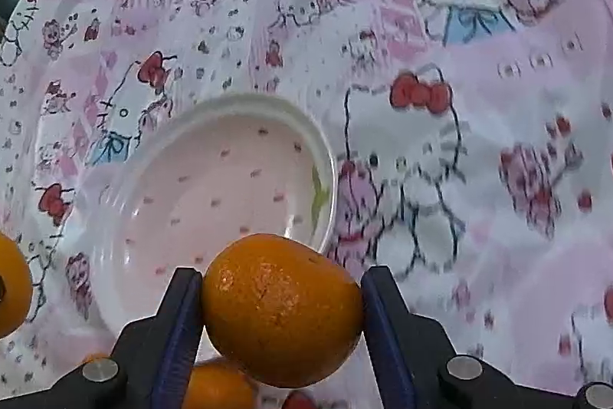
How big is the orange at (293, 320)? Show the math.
Actual size ≈ 4.2 cm
Edge pixels: (212, 261), (346, 359)
Size in pixels = √((346 − 212)² + (359 − 261)²) = 166 px
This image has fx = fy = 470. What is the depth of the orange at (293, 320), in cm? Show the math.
Distance from the camera = focal length × actual size ÷ size in pixels = 470 × 4.2 ÷ 166 = 11.9 cm
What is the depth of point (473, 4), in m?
0.30
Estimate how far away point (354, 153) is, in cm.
29.8
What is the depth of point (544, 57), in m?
0.25
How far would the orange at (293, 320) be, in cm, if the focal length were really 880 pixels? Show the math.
Distance from the camera = focal length × actual size ÷ size in pixels = 880 × 4.2 ÷ 166 = 22.3 cm
